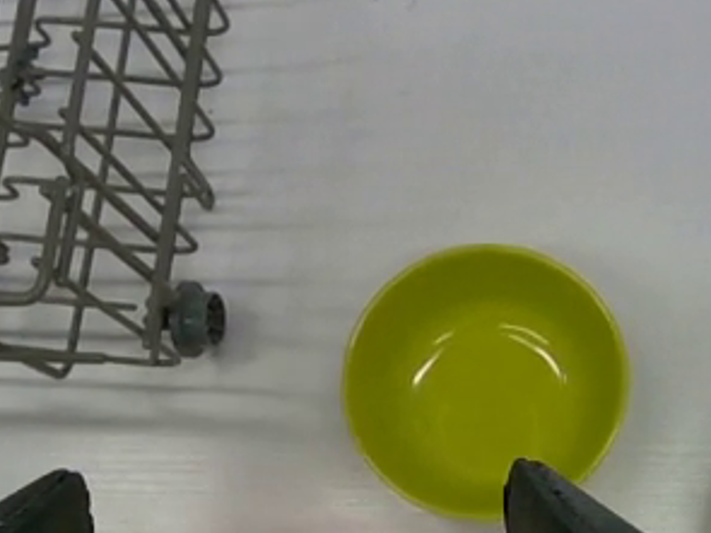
### Estimate the camera's range to point (490, 367).
42cm

### How much is the distance from point (232, 321) to point (321, 360)?
5cm

### Looking at this photo, what's the depth of point (562, 502)?
12cm

